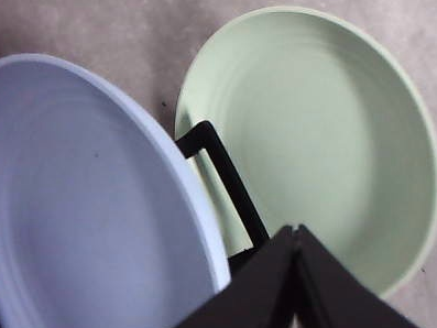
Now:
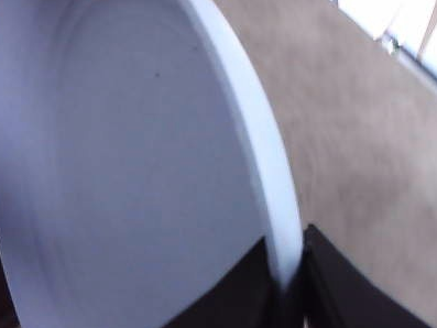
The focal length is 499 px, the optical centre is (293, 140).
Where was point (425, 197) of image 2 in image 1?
out of view
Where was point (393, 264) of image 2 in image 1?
out of view
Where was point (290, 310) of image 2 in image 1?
on the gripper
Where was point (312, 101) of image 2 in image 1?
out of view
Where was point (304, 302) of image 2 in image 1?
on the gripper
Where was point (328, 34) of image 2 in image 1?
out of view
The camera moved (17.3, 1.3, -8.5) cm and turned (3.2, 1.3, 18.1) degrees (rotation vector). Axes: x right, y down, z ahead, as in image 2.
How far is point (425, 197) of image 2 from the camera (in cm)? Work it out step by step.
Same point in image 1: out of view, so can't triangulate
Depth ~ 70.3 cm
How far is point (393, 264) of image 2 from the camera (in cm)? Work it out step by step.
Same point in image 1: out of view, so can't triangulate
Depth ~ 61.6 cm
